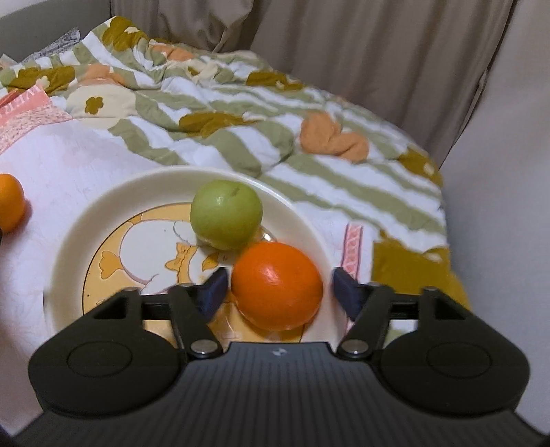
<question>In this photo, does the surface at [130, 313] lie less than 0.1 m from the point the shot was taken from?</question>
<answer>Yes.</answer>
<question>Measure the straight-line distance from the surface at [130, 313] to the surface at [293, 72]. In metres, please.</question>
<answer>1.332</answer>
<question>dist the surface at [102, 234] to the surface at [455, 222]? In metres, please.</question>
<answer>0.990</answer>
